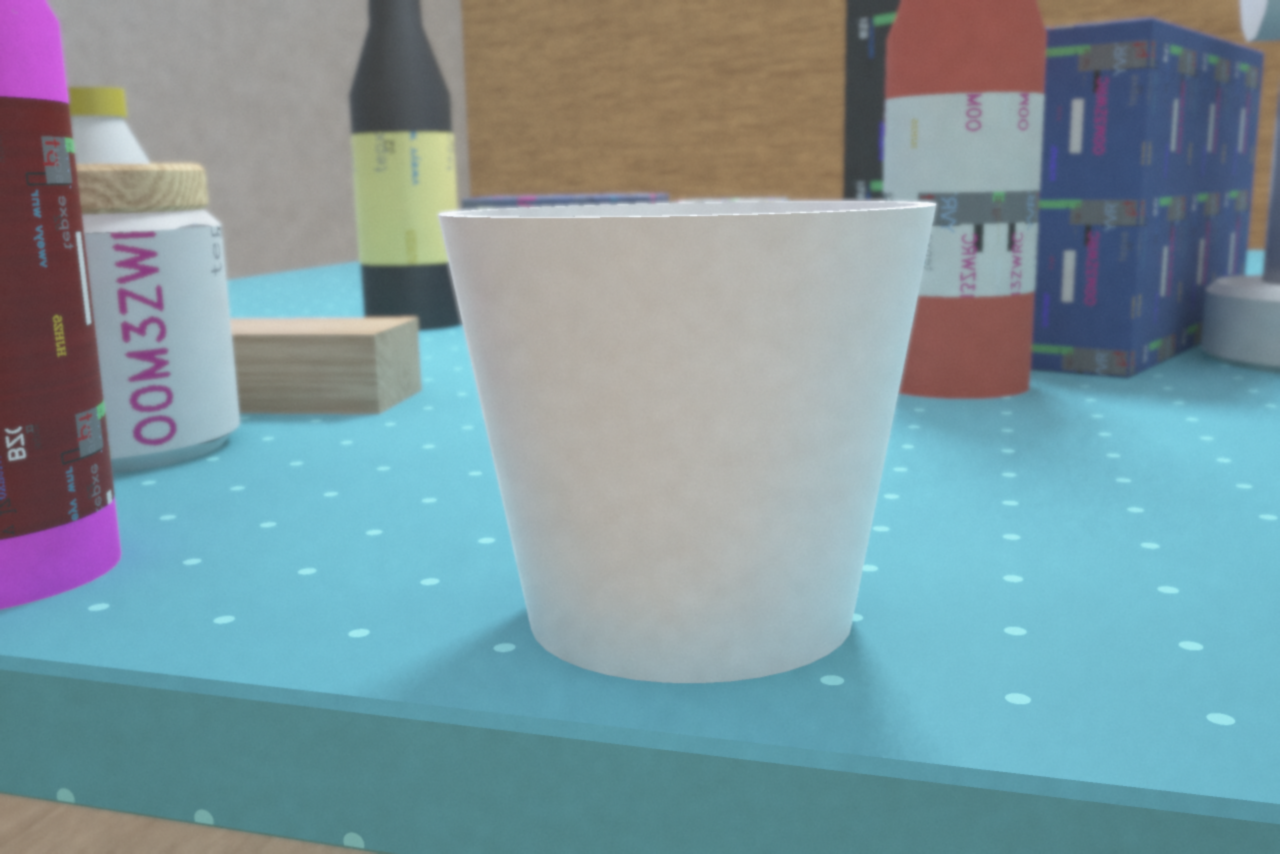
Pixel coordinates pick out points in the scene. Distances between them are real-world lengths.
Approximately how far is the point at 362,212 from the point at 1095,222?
0.41 meters

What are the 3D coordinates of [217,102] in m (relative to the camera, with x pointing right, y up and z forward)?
(-1.384, 1.063, 3.859)

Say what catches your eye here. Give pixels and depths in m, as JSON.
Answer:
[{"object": "cup", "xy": [689, 418], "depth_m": 0.189}]

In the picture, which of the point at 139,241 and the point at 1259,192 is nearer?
the point at 139,241

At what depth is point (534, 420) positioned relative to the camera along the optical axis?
20.0cm

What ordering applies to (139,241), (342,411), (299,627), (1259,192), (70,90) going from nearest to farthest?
(299,627) < (139,241) < (342,411) < (70,90) < (1259,192)

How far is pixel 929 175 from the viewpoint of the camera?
17.60 inches

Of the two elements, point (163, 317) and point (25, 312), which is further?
point (163, 317)

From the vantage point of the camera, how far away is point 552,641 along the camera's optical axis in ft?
0.72

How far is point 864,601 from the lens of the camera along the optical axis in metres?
0.24

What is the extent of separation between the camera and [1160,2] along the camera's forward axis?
116.52 inches

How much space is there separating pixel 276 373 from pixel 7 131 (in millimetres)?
219

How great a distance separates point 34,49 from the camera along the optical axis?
246 millimetres

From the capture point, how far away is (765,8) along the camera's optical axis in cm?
369.9

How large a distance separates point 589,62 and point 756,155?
2.624 feet

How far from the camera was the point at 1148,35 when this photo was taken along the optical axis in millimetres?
466

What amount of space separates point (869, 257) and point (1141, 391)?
12.68 inches

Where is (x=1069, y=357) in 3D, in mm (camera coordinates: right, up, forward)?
(185, 30, 508)
